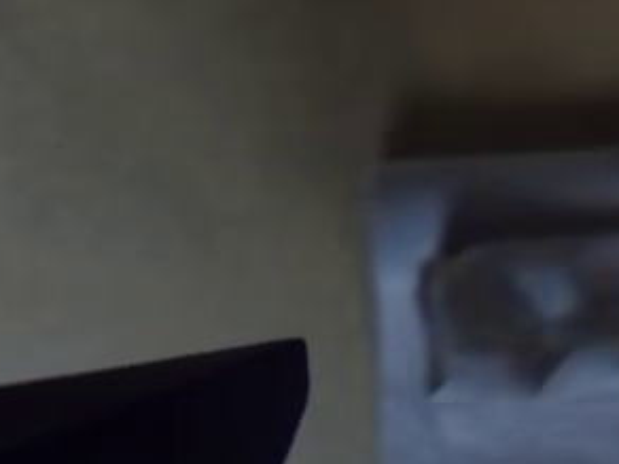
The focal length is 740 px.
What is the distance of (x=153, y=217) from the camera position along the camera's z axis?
150mm

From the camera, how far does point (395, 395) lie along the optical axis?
153 millimetres

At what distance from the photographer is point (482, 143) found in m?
0.14

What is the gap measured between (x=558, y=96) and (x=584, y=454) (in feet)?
0.26

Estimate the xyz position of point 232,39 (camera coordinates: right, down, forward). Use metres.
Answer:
(-0.016, -0.038, 0.144)

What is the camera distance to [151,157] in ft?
0.48

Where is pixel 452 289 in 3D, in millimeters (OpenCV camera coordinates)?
(28, 12, 144)

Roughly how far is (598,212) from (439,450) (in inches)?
2.43

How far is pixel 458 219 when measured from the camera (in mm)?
143

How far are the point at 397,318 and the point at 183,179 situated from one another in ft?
0.17

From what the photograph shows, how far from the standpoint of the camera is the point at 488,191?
143 mm

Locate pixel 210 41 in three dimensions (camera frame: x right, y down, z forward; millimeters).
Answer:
(-21, -37, 144)

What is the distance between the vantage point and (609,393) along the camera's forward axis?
14.5 cm

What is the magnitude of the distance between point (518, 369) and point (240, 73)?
8.2 cm

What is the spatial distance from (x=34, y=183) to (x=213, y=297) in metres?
0.04

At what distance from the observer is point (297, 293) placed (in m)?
0.15

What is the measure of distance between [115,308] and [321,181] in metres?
0.05

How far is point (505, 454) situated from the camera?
0.499 ft
